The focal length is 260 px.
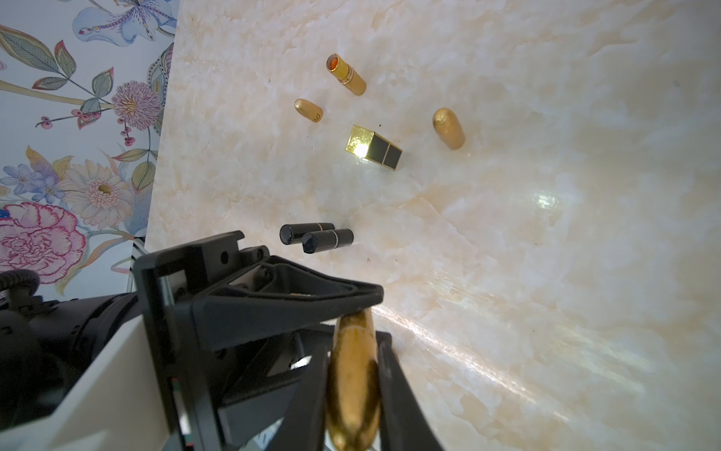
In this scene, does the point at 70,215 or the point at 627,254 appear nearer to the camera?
the point at 627,254

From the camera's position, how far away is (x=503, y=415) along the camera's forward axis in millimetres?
244

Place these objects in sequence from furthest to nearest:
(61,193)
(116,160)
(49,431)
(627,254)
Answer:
1. (116,160)
2. (61,193)
3. (627,254)
4. (49,431)

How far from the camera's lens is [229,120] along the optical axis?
41.7 cm

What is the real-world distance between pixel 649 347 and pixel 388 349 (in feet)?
0.751

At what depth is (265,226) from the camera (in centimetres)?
38.3

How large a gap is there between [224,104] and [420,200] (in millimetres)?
369

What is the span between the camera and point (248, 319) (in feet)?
0.336

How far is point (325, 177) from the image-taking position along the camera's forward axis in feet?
1.080

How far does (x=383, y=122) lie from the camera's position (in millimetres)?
290

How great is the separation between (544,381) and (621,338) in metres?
0.065

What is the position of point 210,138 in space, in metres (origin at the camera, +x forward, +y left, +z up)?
(0.442, 0.267, 0.144)

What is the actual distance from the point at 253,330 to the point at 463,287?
20.9cm

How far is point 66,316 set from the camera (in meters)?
0.145

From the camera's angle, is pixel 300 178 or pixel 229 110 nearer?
pixel 300 178

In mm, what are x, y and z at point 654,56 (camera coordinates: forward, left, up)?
(190, -214, 114)

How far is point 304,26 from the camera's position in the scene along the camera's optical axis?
13.30 inches

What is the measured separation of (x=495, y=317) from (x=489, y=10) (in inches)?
10.46

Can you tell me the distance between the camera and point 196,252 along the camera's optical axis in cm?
11.4

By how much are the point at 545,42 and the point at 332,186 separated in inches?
9.49

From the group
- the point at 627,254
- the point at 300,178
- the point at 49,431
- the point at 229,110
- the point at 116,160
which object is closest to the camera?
the point at 49,431

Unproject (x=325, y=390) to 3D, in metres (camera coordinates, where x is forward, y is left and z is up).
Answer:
(0.080, 0.011, -0.047)
